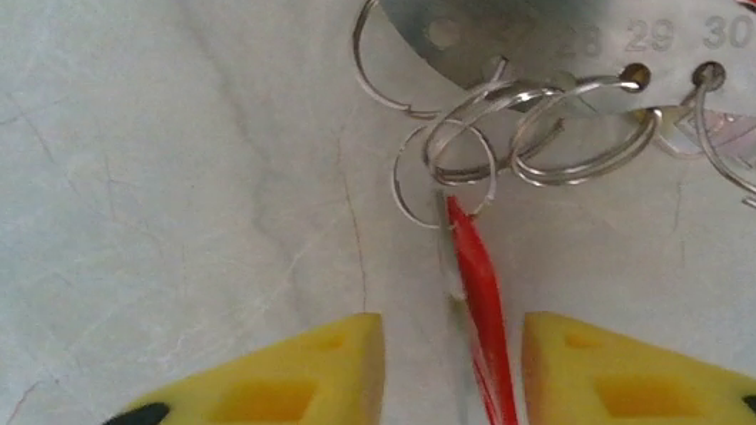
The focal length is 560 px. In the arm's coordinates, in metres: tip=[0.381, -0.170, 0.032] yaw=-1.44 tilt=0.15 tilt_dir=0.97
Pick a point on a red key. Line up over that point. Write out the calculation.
Red key: at (484, 328)
Where the gripper would land: (459, 300)
Gap right in the picture ≈ 0.004 m
Gap up in the picture ≈ -0.005 m
Picture right, in the arm's axes = (cos(yaw), sin(yaw)) = (cos(-1.44), sin(-1.44)) = (0.130, -0.991)
Picture up, in the arm's axes = (-sin(yaw), cos(yaw)) = (0.991, 0.130)
Move = gap right * picture right + gap up * picture up = 0.004 * (0.130, -0.991) + (-0.005) * (0.991, 0.130) = (-0.004, -0.005) m
Target = tip + move = (0.381, -0.170) + (-0.004, -0.005) = (0.377, -0.175) m
Length of the move = sqrt((-0.004)^2 + (-0.005)^2) = 0.006 m
Already lined up (within 0.02 m)? 0.006 < 0.02, so yes
